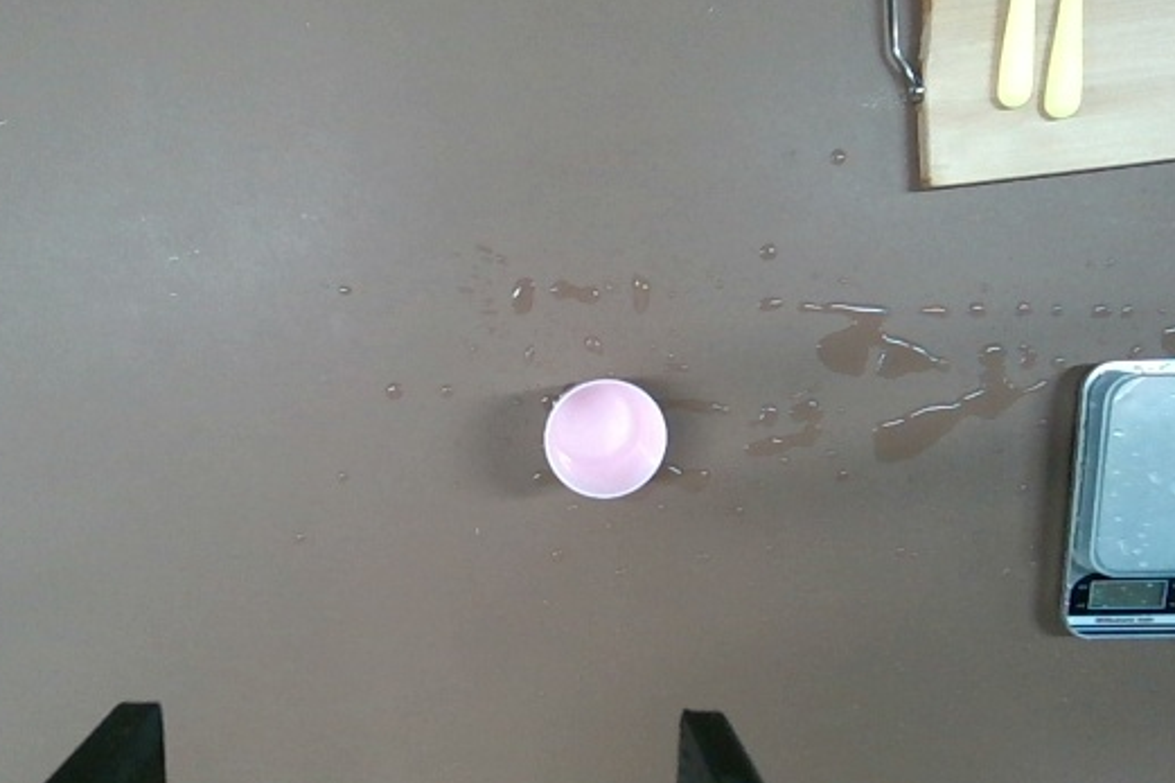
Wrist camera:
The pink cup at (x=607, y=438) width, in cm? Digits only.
8.0
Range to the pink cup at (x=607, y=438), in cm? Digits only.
59.2
